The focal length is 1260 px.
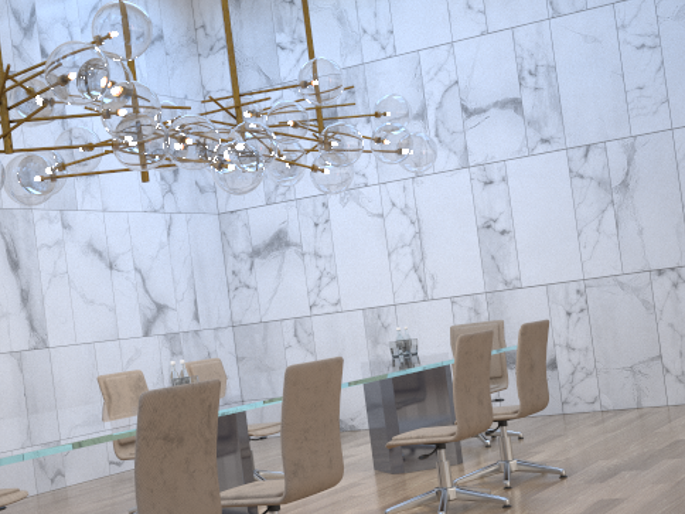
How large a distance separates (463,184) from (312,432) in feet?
24.1

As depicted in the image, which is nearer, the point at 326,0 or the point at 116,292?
the point at 116,292

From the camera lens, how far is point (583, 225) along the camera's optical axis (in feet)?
39.1

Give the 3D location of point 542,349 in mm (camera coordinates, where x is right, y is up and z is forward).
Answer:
(1282, -591, 8057)

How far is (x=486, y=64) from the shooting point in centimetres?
1235

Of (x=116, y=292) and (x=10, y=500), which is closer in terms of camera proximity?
(x=10, y=500)

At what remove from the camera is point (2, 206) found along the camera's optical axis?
10884 mm

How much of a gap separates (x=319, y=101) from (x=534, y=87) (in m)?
5.12

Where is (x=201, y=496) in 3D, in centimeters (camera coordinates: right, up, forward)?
(-53, -89, 466)

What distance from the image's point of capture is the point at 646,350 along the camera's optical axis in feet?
38.2

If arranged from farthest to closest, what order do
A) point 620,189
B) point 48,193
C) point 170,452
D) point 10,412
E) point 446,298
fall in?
point 446,298
point 620,189
point 10,412
point 48,193
point 170,452

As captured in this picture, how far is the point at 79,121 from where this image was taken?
1198 centimetres

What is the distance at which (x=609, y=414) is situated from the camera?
11485mm

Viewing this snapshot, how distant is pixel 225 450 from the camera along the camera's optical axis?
6700mm

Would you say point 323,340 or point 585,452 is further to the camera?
point 323,340

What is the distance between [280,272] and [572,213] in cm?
328

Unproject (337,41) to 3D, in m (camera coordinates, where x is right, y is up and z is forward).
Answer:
(-0.05, 2.23, 13.12)

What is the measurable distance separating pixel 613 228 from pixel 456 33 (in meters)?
2.50

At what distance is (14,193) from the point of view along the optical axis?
21.6 ft

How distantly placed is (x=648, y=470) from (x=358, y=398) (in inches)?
221

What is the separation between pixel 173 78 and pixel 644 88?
495 centimetres

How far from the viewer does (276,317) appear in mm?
13520

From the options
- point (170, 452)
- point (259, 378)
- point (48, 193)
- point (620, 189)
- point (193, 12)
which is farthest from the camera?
point (193, 12)
